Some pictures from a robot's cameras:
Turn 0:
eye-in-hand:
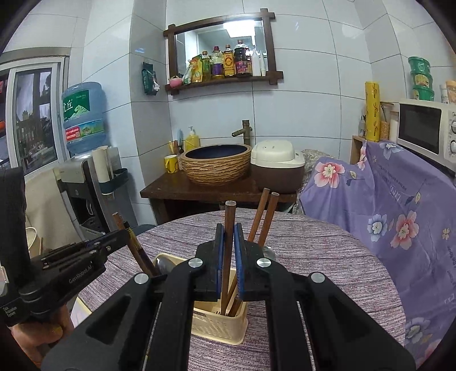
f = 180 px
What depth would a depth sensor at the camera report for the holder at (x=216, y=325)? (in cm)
16.6cm
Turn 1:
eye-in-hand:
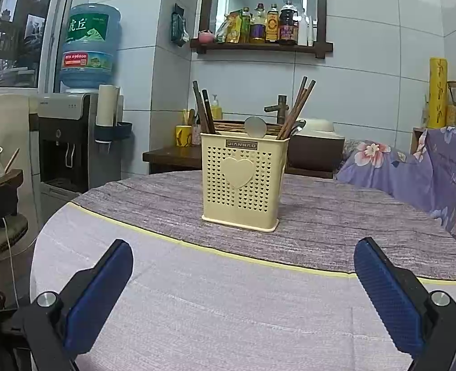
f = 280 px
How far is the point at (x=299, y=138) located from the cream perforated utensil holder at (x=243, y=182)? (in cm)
57.3cm
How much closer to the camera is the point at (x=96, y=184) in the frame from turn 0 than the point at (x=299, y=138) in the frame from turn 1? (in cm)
24.2cm
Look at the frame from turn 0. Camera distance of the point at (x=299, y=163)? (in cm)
64.8cm
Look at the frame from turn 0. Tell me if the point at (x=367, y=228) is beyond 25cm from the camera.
yes
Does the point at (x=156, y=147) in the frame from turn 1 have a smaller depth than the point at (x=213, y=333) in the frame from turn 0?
no
